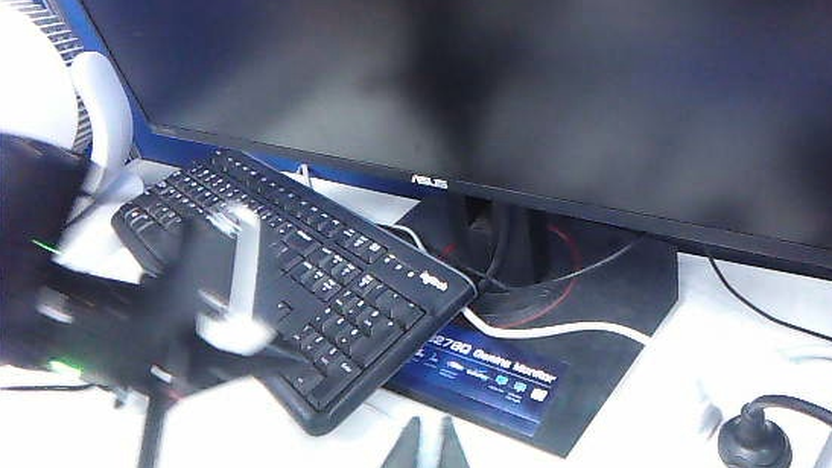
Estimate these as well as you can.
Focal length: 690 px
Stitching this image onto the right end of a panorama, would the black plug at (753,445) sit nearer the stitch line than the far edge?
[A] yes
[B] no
B
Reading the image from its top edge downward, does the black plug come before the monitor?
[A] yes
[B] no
B
